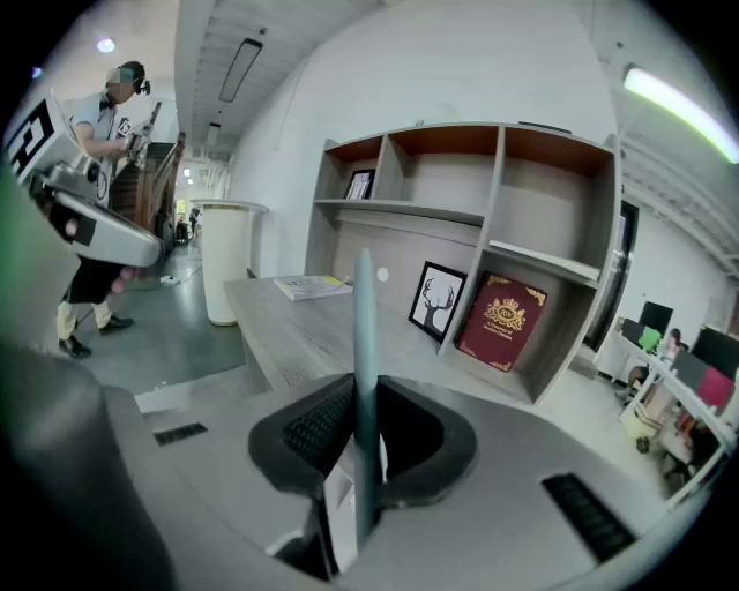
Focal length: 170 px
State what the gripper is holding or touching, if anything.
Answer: The gripper is holding a thin, upright grey-green object between its black fingers.
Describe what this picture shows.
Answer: A gripper holds a thin upright object in front of a wooden desk with shelves holding a red book and framed pictures, while a person stands at the left with a device and an office area is visible at the right.
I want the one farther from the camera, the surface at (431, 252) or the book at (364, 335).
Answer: I think the surface at (431, 252).
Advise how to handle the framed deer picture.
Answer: Grip it gently by the frame's edges.
